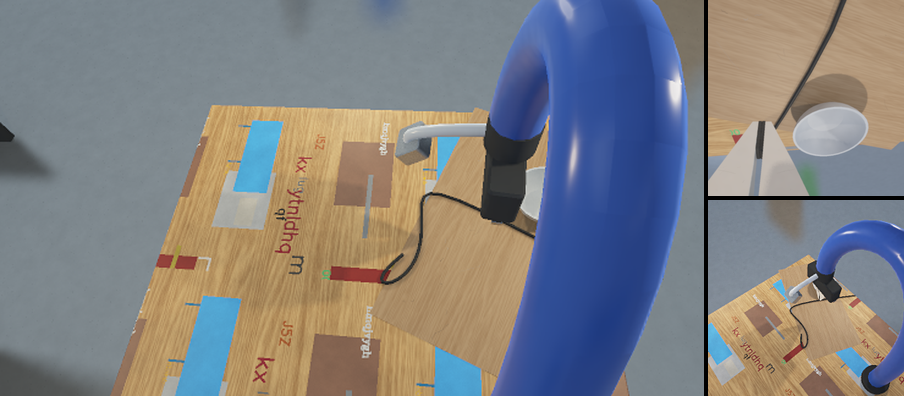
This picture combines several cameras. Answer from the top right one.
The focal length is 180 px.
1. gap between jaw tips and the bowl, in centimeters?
17.4 centimetres
